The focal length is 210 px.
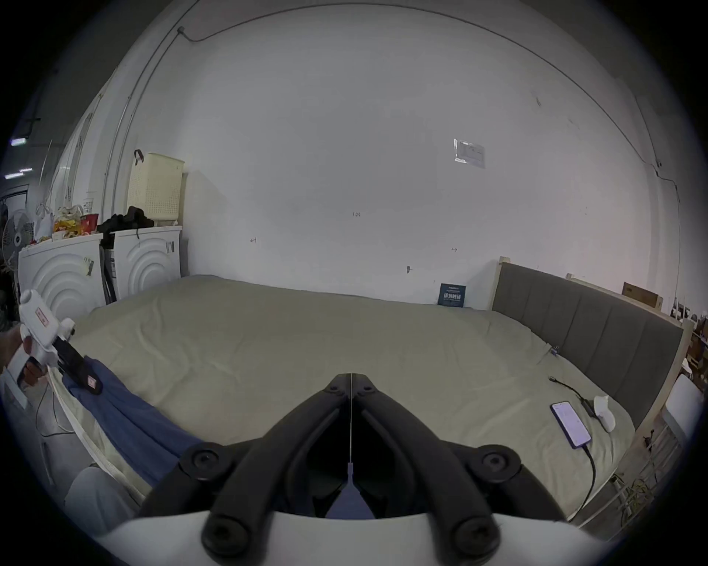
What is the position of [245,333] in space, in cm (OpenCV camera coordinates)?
(-34.8, 16.1, 59.9)

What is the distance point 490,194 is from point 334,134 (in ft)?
3.39

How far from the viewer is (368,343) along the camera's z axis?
65.4 cm

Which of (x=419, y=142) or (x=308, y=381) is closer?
(x=308, y=381)

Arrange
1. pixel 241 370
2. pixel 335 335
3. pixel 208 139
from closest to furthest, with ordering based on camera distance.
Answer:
pixel 241 370 < pixel 335 335 < pixel 208 139

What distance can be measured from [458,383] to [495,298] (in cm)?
88.5

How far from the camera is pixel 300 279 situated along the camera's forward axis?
1.25 meters

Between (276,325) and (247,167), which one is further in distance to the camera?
(247,167)

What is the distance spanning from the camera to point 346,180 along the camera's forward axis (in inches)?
43.92

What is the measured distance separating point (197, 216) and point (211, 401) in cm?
143.8

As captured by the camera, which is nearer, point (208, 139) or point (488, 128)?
point (488, 128)

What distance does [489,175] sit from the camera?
103.5cm

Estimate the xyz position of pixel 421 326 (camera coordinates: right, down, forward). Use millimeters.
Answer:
(278, 178, 826)

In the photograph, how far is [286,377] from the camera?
0.45 meters

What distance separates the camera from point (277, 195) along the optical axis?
45.46 inches

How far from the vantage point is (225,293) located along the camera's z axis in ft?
3.09

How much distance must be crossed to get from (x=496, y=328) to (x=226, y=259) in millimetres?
1629

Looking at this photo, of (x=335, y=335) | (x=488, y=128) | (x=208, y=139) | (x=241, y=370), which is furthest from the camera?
(x=208, y=139)

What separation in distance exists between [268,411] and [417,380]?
14.07 inches

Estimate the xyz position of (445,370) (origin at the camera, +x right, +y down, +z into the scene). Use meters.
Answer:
(0.258, 0.246, 0.523)

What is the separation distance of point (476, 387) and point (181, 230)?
77.38 inches

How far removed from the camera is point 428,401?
0.41 meters

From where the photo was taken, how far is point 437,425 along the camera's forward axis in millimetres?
339
